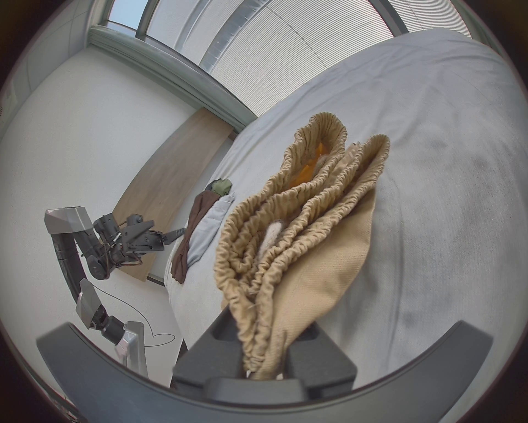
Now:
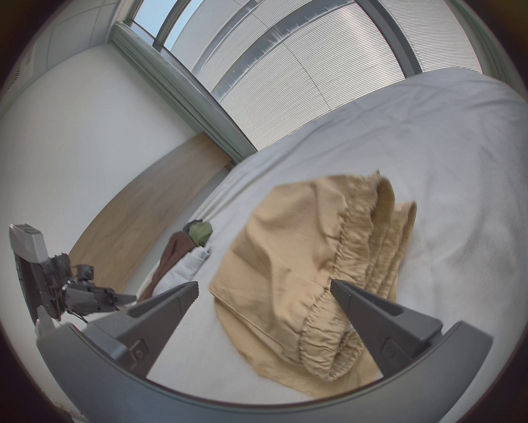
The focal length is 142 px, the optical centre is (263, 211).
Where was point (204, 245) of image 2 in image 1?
[228, 194]
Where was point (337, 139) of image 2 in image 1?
[326, 95]
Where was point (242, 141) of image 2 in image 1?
[242, 109]
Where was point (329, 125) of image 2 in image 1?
[321, 84]
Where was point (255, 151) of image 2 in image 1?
[255, 117]
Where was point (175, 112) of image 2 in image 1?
[172, 93]
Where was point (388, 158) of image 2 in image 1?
[360, 104]
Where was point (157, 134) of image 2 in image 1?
[160, 116]
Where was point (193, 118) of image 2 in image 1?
[191, 95]
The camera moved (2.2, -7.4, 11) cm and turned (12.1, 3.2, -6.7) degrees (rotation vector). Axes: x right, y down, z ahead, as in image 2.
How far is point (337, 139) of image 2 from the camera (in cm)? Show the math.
Same point in image 1: (326, 95)
Lens distortion: too large to triangulate
Estimated depth: about 35.2 cm
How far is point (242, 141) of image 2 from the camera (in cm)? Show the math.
Same point in image 1: (242, 109)
Lens distortion: too large to triangulate
Estimated depth: about 117.3 cm
